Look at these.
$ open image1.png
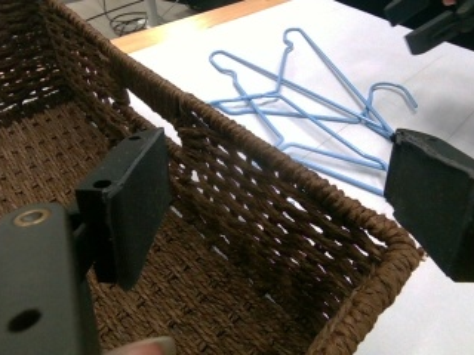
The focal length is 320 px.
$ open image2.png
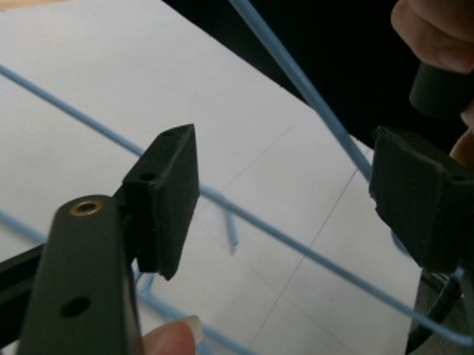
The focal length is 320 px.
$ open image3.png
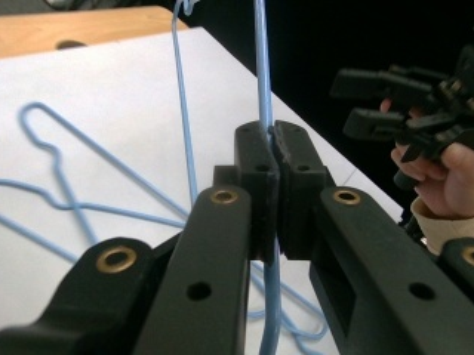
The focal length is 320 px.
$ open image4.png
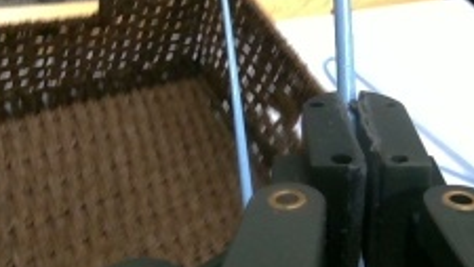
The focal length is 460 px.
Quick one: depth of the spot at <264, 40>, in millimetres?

350 mm

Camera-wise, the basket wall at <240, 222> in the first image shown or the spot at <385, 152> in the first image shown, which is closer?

the basket wall at <240, 222> in the first image shown

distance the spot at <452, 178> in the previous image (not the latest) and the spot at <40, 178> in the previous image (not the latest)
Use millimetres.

386 mm

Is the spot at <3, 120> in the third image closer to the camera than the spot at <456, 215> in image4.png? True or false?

false

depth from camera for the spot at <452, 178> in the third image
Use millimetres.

291 mm

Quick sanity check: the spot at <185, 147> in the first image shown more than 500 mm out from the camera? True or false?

false

